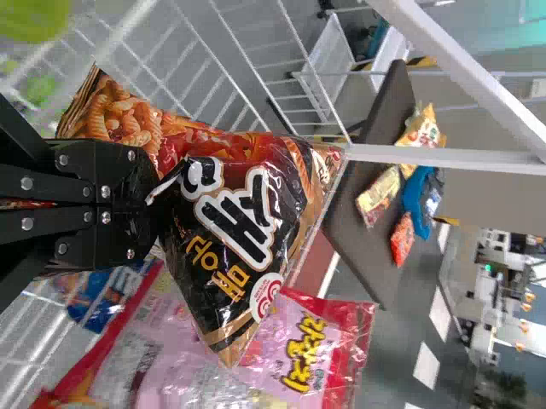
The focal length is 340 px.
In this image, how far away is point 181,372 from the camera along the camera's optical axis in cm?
25.8

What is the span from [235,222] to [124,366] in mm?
189

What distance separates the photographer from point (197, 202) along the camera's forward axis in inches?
6.18

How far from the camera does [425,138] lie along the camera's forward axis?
1302mm

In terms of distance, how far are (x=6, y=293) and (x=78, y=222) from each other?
0.029 metres

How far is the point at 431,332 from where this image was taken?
5.409 metres

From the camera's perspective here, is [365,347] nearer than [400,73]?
Yes

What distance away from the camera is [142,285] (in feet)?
1.003

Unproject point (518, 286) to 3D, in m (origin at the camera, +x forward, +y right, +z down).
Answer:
(6.689, 4.851, 1.699)

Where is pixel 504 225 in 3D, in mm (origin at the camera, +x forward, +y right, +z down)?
(1958, 1339, 135)

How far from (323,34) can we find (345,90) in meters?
0.399

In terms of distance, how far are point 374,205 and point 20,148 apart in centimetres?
107.7

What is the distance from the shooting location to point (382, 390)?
4.093 metres

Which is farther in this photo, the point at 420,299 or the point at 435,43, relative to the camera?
the point at 420,299

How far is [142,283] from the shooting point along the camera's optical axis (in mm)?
310

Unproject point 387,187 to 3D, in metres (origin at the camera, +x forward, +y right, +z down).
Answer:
(1.119, 0.369, -0.052)

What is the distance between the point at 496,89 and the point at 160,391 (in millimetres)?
351

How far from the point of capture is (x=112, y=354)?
0.270 meters

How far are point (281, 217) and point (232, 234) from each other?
2.7cm

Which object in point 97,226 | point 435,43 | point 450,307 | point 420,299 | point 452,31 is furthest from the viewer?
point 450,307

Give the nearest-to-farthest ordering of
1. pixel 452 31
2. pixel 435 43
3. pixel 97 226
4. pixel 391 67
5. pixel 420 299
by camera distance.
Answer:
pixel 97 226
pixel 435 43
pixel 391 67
pixel 452 31
pixel 420 299

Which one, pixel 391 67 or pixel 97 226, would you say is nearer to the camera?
pixel 97 226

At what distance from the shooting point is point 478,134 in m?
1.620
